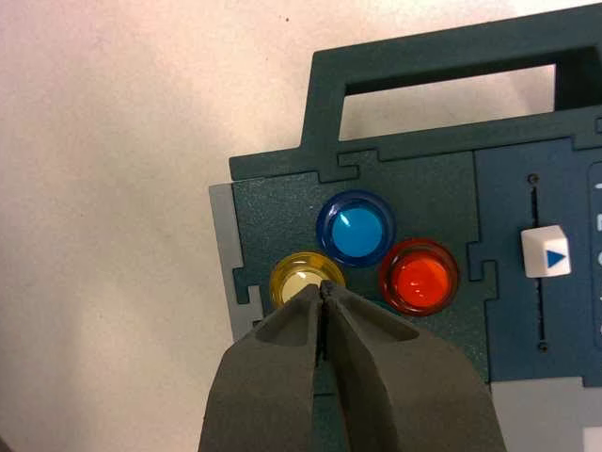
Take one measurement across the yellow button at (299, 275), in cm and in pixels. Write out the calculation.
True size: about 3.0 cm
Edge pixels: (270, 285), (336, 263)
Size in the image = sqrt((336 - 270)^2 + (285 - 263)^2) = 70 px
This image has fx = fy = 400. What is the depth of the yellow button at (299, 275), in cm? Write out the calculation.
Distance from the camera = focal length * true size / size in the image = 400 * 3.0 / 70 = 17.1 cm
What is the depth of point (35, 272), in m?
0.28
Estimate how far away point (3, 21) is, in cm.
25.9
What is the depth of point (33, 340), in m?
0.29
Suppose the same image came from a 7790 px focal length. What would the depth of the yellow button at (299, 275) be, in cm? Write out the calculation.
Distance from the camera = focal length * true size / size in the image = 7790 * 3.0 / 70 = 333.9 cm
